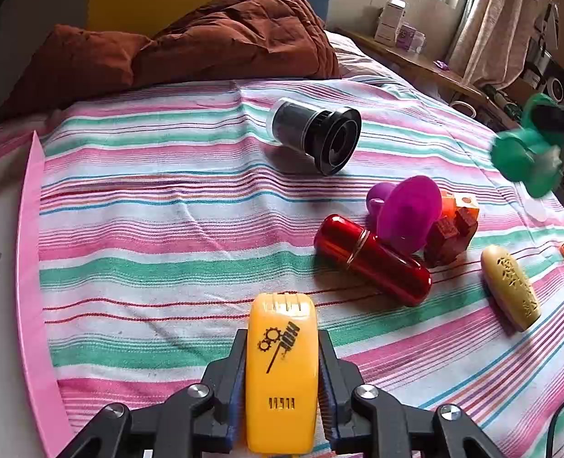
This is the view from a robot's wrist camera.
Prompt: Give me the depth of the spot at (x=472, y=151). (Unit: m) A rough figure will do. Answer in a sentence.
Response: Relative to the camera, the spot at (x=472, y=151) sits at a depth of 0.36 metres.

Prompt: The spot at (x=386, y=242) — depth, in m? A rough figure will do. Answer in a sentence.
Response: From where the picture was taken, the spot at (x=386, y=242) is about 0.15 metres away.

Prompt: Check which of the spot at (x=208, y=339) and the spot at (x=156, y=45) is farther from the camera. Answer in a sentence.
Response: Depth comparison of the spot at (x=208, y=339) and the spot at (x=156, y=45): the farther is the spot at (x=156, y=45).

Prompt: How far does the spot at (x=149, y=191) lie from the point of view of this shot, in m? A rough figure will do. Answer in a sentence.
Response: The range from the camera to the spot at (x=149, y=191) is 0.17 metres.

Prompt: How far into the scene is the spot at (x=488, y=345), counting from the camera, in m? A rough figure will do. Answer in a sentence.
Response: The distance from the camera to the spot at (x=488, y=345) is 0.14 metres.

Prompt: What's the distance from my viewpoint to the spot at (x=158, y=303), in m? A rough figure will do. Answer in a sentence.
Response: The estimated depth of the spot at (x=158, y=303) from the camera is 0.12 metres.

